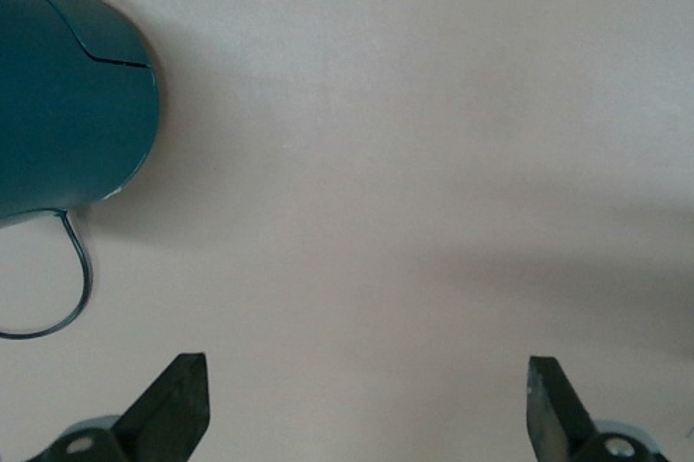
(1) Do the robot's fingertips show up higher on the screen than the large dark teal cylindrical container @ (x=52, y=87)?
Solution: No
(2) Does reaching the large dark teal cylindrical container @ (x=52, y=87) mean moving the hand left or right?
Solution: Left
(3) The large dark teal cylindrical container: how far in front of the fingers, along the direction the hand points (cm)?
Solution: 25.6 centimeters
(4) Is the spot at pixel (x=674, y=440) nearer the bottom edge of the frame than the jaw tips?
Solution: Yes
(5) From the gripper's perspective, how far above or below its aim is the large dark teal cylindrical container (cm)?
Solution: 11.5 centimeters up
